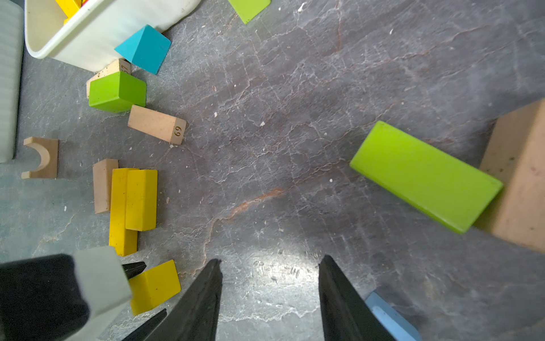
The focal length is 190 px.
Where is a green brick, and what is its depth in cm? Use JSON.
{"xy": [445, 187], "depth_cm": 9.3}
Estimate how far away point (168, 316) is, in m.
0.06
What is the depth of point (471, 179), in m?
0.09
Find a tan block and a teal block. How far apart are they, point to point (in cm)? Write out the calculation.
Tan block: pixel (156, 123), depth ~ 20.1 cm
Teal block: pixel (144, 49), depth ~ 20.3 cm
Offset in the image plane ~ 7.6 cm
Depth offset = 20.3 - 20.1 = 0.2 cm
Distance = sqrt(offset in the image plane**2 + depth offset**2) = sqrt(7.6**2 + 0.2**2) = 7.6 cm
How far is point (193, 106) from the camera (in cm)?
20.1
